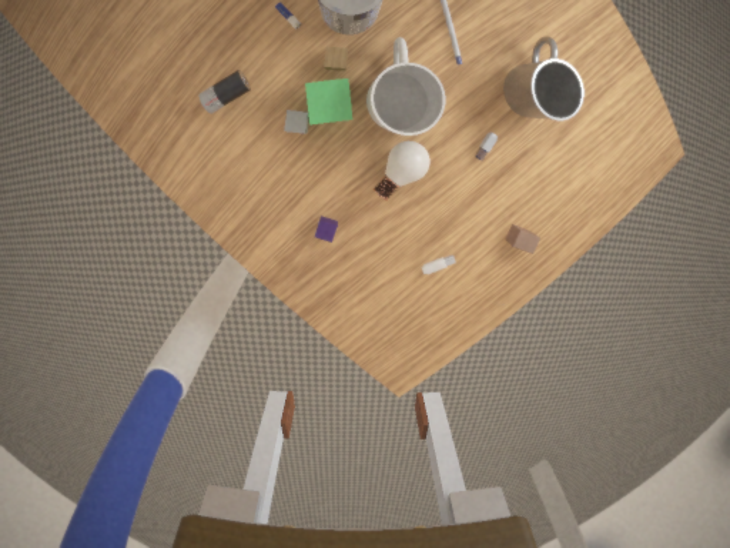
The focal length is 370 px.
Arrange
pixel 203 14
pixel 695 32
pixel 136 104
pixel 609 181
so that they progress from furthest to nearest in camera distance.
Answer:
pixel 695 32, pixel 609 181, pixel 136 104, pixel 203 14

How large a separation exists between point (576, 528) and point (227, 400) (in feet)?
7.42

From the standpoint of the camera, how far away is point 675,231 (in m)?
1.49

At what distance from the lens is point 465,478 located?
86.68 inches

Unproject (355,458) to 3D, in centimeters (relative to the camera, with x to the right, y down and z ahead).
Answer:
(-5.6, 111.5, 202.0)

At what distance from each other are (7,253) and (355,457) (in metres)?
2.38

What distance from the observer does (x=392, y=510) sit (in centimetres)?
233.2

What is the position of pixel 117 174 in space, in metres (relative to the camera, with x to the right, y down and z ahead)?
(-1.039, -0.416, 1.256)

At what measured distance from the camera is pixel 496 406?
1893mm

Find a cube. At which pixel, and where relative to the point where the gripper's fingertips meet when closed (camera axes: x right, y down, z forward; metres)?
[325,229], offset (-0.048, -0.115, 0.337)

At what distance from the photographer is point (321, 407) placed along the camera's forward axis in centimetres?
181.6

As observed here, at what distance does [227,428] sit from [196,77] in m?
1.95

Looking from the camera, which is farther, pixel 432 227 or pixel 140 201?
pixel 140 201

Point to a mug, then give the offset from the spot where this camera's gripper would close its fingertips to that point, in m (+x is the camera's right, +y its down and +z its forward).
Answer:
(405, 96), offset (0.057, -0.286, 0.287)

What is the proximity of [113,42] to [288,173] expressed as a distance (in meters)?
0.35

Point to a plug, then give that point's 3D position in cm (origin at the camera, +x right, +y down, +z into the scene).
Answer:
[438, 264], at (10.8, -1.4, 53.3)

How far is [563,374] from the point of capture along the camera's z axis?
183.5 centimetres

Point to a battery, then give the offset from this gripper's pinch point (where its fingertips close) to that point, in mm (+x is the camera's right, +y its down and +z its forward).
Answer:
(224, 92), offset (-171, -282, 245)

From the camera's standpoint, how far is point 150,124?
0.43 metres

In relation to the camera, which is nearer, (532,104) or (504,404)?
(532,104)

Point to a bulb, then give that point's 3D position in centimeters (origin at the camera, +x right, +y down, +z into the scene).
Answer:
(402, 167), at (4.6, -13.0, 43.3)

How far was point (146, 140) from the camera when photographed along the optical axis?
0.44 meters
